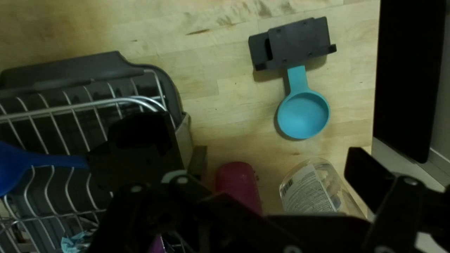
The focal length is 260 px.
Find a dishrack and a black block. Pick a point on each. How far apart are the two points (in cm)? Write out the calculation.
Dishrack: pixel (70, 72), depth ~ 36.5 cm
Black block: pixel (141, 150), depth ~ 23.5 cm
Gap in the image plane ~ 17.3 cm
Depth gap = 36.5 - 23.5 = 13.0 cm
Total distance = sqrt(gap in the image plane**2 + depth gap**2) = sqrt(17.3**2 + 13.0**2) = 21.6 cm
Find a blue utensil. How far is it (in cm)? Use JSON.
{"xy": [10, 164], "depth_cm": 35.2}
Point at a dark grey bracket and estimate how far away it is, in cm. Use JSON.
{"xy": [295, 43], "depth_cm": 31.3}
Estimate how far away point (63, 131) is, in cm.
35.9
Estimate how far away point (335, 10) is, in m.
0.336
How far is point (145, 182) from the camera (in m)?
0.250
